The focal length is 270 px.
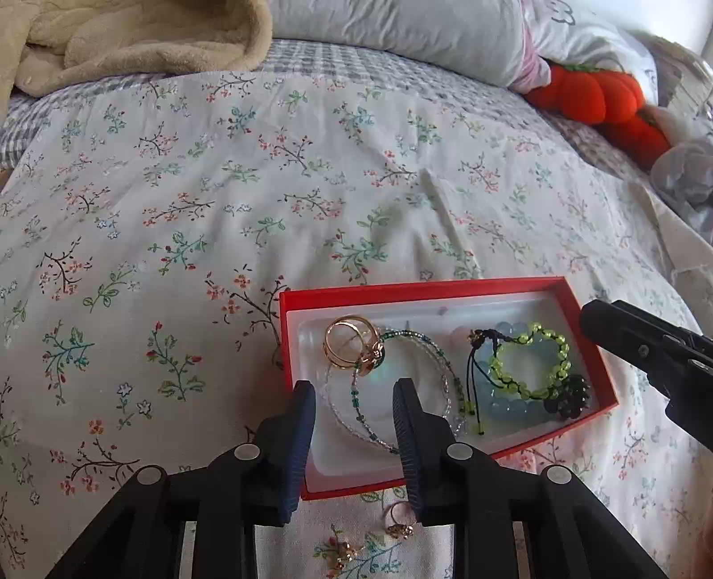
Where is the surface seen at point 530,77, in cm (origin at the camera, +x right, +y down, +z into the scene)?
(38.2, -49.3, 52.3)

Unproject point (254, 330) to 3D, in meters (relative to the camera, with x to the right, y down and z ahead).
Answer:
(-0.062, 0.019, 0.191)

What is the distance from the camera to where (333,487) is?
0.384ft

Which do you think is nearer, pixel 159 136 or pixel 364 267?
pixel 364 267

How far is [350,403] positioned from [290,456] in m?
0.07

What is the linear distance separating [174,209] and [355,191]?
0.17 m

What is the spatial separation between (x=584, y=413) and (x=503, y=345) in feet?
0.21

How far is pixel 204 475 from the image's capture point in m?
0.07

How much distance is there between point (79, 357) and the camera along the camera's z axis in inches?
5.87

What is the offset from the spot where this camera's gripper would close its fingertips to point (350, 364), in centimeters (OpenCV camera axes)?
(-0.3, -0.5, 2.3)

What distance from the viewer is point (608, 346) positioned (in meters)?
0.11

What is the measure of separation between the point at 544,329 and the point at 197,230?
0.25 metres

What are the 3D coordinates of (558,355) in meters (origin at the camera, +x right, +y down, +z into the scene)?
(0.117, 0.032, 0.163)

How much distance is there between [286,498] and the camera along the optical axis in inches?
2.56

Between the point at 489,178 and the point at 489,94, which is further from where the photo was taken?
the point at 489,94

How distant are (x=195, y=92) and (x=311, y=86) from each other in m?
0.14

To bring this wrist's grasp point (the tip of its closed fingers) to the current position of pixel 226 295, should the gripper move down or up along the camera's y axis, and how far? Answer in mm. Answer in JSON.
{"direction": "up", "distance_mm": 38}

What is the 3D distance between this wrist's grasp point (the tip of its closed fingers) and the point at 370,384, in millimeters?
27

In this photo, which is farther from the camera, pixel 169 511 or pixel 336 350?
pixel 336 350

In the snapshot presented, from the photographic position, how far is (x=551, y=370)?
0.520 ft

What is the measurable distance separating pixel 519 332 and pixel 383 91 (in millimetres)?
326

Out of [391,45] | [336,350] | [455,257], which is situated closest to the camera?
[336,350]

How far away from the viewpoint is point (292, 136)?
0.32m

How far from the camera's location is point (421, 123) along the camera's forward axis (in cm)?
34.2

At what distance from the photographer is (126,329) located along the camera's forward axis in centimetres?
16.9

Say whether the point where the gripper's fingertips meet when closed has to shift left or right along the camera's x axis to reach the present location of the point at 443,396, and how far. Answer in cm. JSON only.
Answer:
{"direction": "right", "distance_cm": 4.3}

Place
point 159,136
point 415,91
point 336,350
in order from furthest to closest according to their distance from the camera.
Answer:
point 415,91 > point 159,136 > point 336,350
